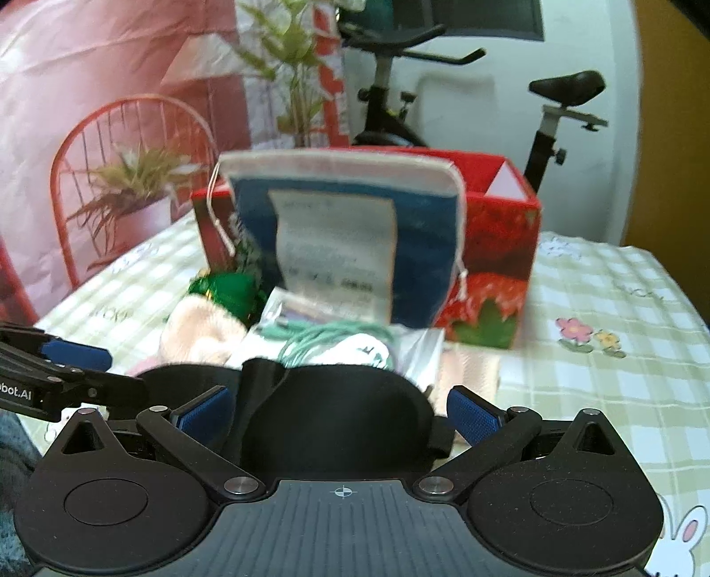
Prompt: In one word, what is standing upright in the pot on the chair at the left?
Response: Plant

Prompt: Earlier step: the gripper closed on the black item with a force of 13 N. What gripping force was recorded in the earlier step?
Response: 13 N

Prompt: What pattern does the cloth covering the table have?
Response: It has a pale green and white checked pattern with small flowers and cartoon rabbits.

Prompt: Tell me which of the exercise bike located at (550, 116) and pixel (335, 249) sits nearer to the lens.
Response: pixel (335, 249)

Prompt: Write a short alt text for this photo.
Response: Robot gripper facing a cluttered table

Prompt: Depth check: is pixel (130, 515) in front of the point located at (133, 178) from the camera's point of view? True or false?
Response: true

